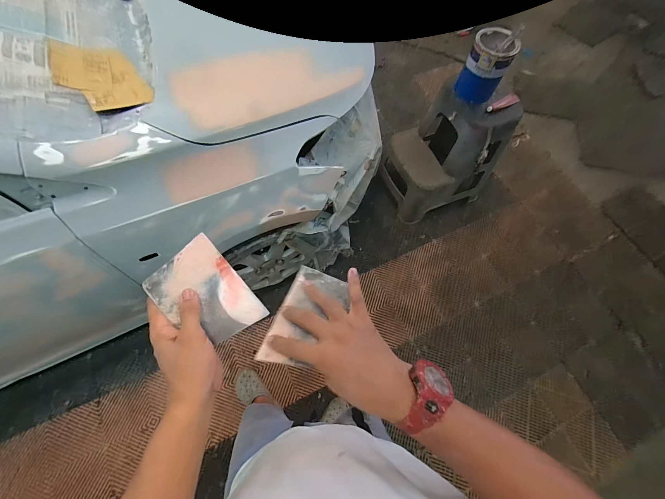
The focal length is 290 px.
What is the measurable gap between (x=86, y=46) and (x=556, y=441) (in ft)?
7.139

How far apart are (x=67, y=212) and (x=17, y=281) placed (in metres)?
0.223

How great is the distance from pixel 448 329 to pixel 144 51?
1.619m

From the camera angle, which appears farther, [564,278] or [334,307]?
[564,278]

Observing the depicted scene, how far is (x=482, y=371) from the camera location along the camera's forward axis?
1.381 m

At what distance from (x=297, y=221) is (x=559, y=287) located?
1.329m

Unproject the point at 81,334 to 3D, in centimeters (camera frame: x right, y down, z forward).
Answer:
(-87.4, 29.7, 102.1)

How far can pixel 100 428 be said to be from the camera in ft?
4.206

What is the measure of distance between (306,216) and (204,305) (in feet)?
2.414

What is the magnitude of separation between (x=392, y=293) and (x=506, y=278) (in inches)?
24.33

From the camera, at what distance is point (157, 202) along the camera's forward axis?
0.758 metres

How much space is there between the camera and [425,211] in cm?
163.4

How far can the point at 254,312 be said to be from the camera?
0.395 metres

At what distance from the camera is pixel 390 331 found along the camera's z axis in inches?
58.53

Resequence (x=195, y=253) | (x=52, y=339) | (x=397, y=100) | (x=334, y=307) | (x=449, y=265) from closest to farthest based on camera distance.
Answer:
(x=334, y=307)
(x=195, y=253)
(x=52, y=339)
(x=449, y=265)
(x=397, y=100)

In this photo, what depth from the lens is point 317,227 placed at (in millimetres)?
1193

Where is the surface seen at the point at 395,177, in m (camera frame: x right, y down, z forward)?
(0.347, -0.399, 1.630)

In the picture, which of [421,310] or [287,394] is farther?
[421,310]

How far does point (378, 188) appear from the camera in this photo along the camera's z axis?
1.708 m

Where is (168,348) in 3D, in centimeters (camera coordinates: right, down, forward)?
(-18.9, 11.4, 33.8)

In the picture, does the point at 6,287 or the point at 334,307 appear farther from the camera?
the point at 6,287

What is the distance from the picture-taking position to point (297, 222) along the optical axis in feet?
3.605

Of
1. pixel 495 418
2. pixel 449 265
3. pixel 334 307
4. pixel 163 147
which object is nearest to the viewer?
pixel 334 307
